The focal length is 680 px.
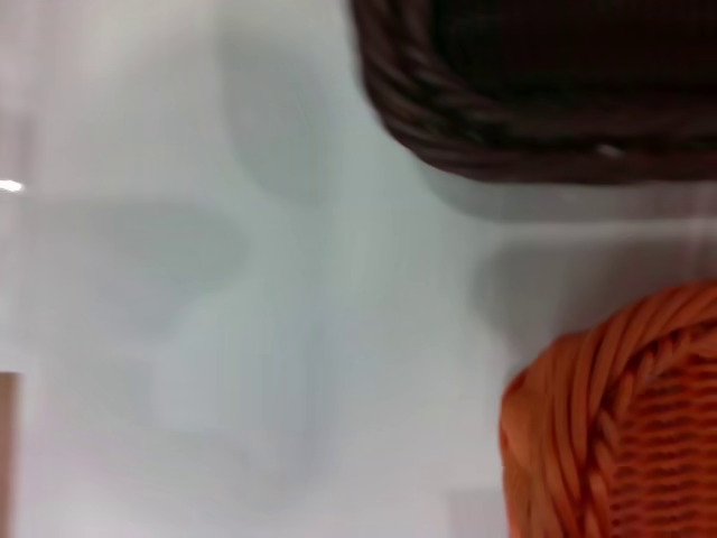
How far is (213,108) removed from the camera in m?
0.239

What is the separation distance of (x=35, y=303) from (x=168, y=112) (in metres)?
0.082

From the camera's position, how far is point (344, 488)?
0.252 metres

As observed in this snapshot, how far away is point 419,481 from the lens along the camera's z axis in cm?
25.3

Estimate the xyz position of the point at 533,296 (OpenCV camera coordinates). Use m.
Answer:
(0.061, 0.009, 0.247)

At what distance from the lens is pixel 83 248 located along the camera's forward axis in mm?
241

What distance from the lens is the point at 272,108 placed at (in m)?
0.240

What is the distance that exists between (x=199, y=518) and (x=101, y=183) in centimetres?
12.7

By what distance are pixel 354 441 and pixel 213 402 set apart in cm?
5.4

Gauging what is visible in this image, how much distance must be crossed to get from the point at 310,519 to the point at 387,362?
0.213 ft

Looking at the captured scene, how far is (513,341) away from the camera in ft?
0.816

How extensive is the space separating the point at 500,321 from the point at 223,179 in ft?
0.368

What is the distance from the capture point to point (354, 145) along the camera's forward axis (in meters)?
0.243

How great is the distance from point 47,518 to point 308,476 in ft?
0.319

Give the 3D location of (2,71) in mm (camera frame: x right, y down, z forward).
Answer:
(-124, -68, 233)

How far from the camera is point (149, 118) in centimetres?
23.8

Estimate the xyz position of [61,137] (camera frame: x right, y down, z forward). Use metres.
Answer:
(-0.105, -0.046, 0.236)

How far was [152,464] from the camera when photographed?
251 millimetres
